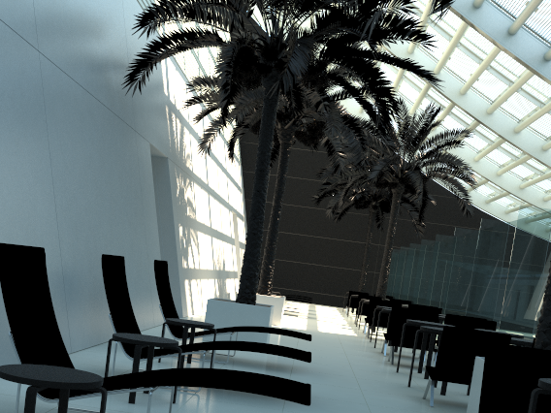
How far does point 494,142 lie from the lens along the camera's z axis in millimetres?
28645

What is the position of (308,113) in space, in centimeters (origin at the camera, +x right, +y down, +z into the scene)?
(72, -198, 1935)

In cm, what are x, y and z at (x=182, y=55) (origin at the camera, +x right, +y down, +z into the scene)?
(-230, -364, 2188)

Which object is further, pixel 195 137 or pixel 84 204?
pixel 195 137

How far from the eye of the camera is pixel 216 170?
2740 centimetres

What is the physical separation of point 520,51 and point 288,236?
65.0 ft

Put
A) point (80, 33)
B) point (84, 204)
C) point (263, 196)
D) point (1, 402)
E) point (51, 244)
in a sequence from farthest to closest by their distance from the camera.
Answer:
point (263, 196) → point (80, 33) → point (84, 204) → point (51, 244) → point (1, 402)

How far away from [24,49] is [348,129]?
10.9 m

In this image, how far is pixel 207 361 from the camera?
10193mm

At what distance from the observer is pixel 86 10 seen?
12022mm

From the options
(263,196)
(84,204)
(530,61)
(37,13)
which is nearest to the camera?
(37,13)

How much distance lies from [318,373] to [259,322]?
2573mm

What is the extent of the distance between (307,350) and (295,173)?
82.3 feet

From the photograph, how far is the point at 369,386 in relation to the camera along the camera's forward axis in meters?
9.91

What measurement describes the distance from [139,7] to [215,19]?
3529mm

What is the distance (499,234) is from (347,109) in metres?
22.9

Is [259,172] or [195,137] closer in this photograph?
[259,172]

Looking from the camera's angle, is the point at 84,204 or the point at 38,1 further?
the point at 84,204

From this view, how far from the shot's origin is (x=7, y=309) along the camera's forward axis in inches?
202

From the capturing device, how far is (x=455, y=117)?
1135 inches

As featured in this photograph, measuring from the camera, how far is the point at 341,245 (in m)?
38.2

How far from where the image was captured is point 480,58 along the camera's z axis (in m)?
22.8

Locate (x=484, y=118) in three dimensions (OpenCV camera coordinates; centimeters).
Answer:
(603, -244, 2561)
